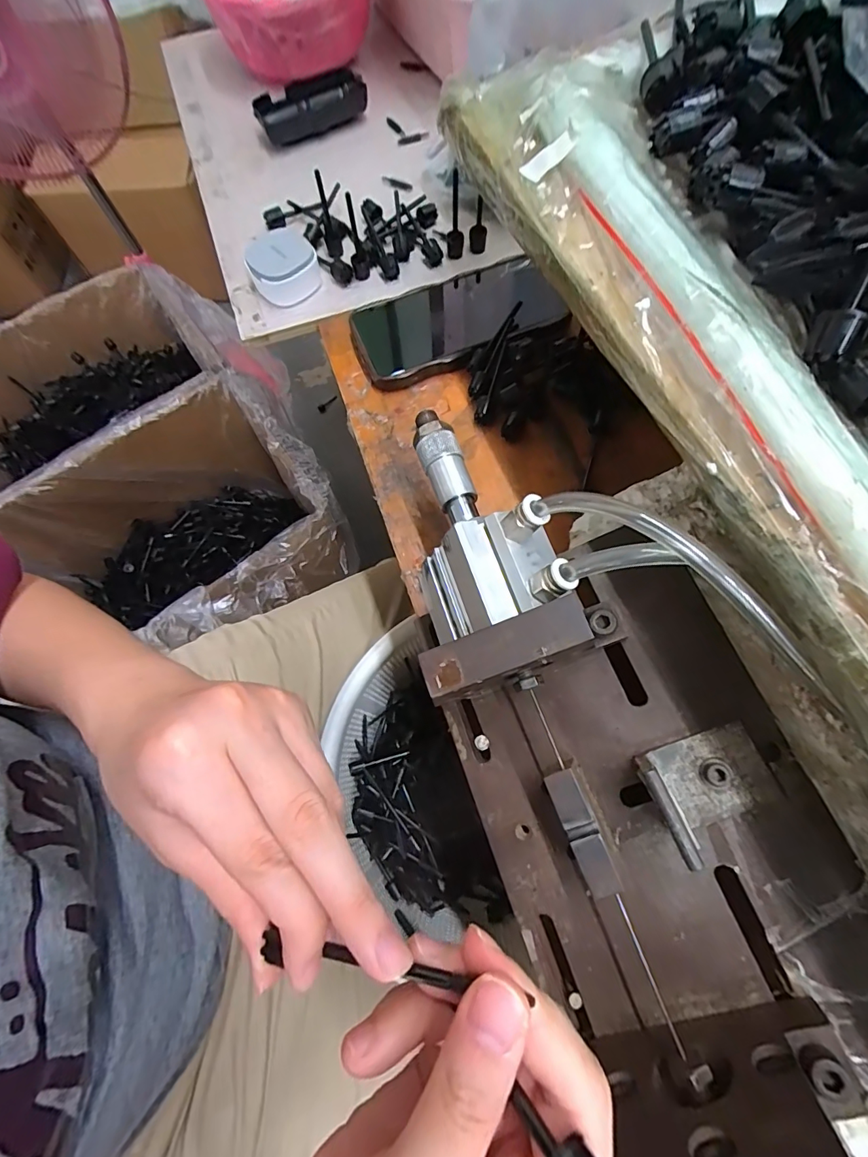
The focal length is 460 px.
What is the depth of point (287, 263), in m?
0.369
